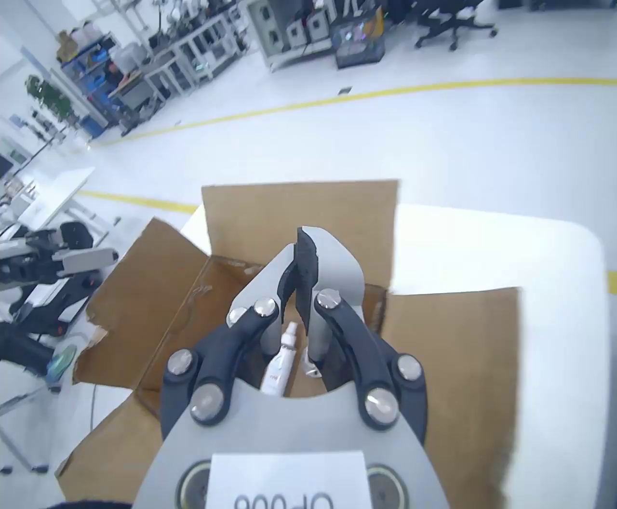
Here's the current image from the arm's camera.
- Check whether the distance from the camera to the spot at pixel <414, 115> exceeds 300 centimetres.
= No
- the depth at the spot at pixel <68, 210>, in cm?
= 159.1
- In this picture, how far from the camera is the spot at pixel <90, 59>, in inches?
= 141.5
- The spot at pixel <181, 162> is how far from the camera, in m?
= 2.564
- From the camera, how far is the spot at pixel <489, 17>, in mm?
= 1950
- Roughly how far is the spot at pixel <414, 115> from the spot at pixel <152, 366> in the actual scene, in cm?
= 196.3
